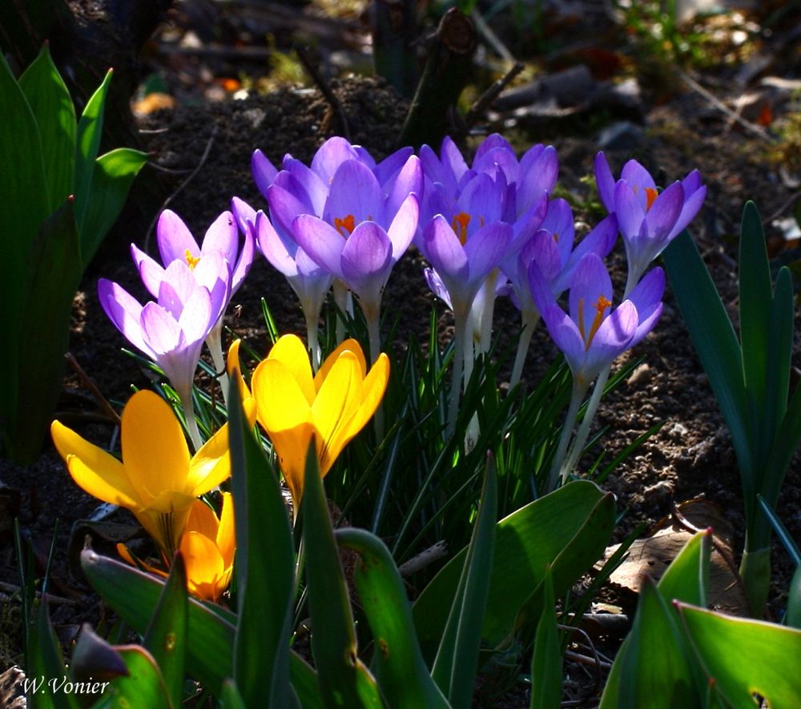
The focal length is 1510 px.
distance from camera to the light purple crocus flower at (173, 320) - 0.407 meters
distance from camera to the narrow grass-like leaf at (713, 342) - 0.479 meters
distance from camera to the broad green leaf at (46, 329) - 0.532 meters
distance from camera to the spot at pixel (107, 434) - 0.591 meters
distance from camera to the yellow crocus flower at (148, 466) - 0.402 meters
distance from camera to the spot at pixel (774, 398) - 0.467 meters
